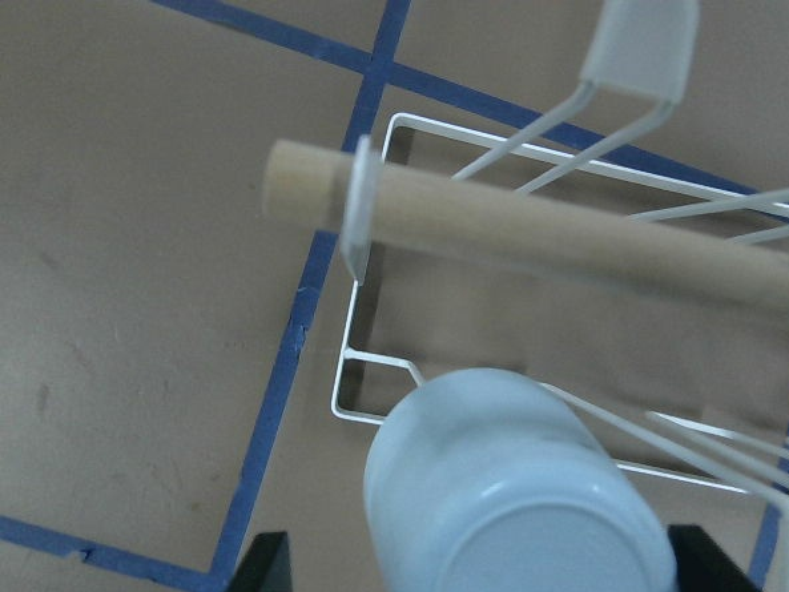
[request] How far off are the gripper fingertips from the wooden rod (cm)? Format: JSON
[reply] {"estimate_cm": 9.6}
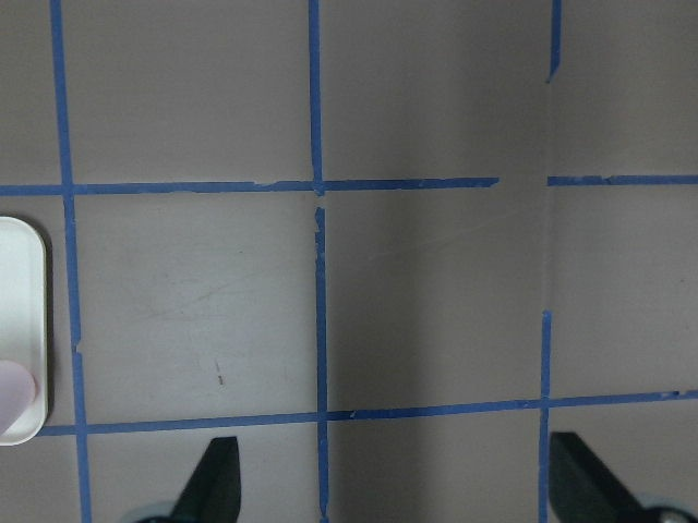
[request] How far off are the gripper fingertips from the pink cup (cm)? Format: JSON
[reply] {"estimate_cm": 44.4}
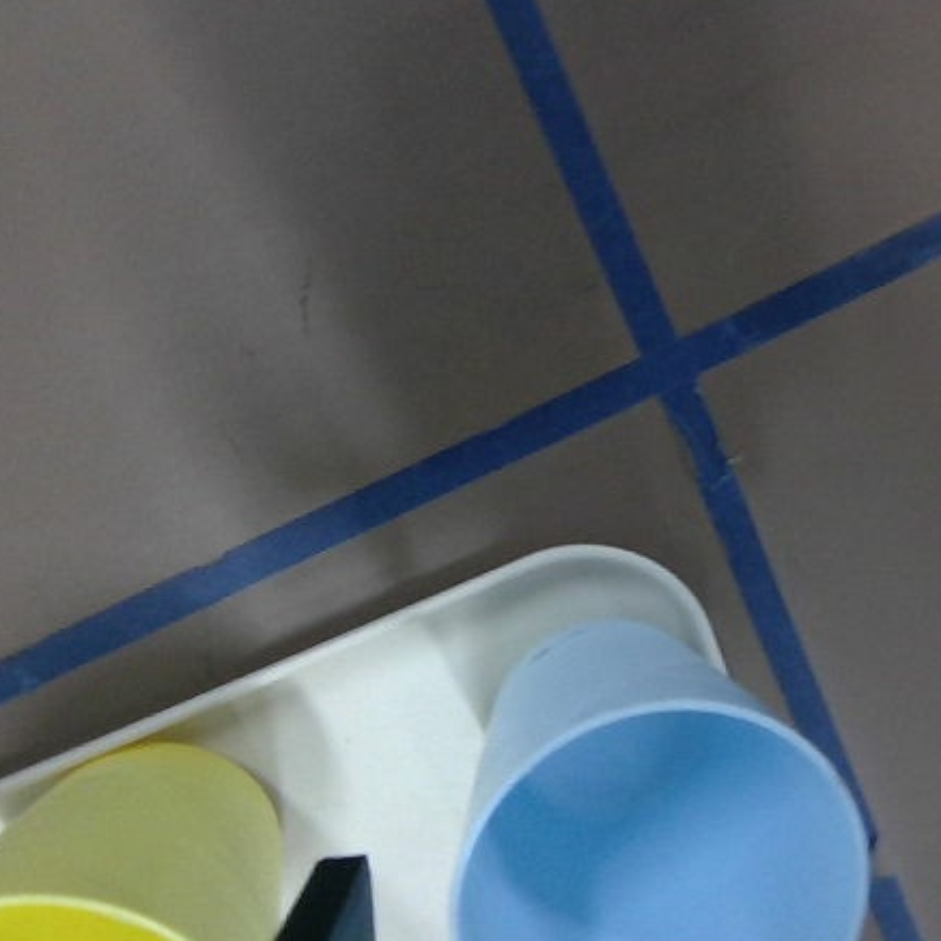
[request] How far off are the gripper fingertips from the cup seen at 130,892 (cm)? Format: JSON
[reply] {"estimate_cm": 10.1}
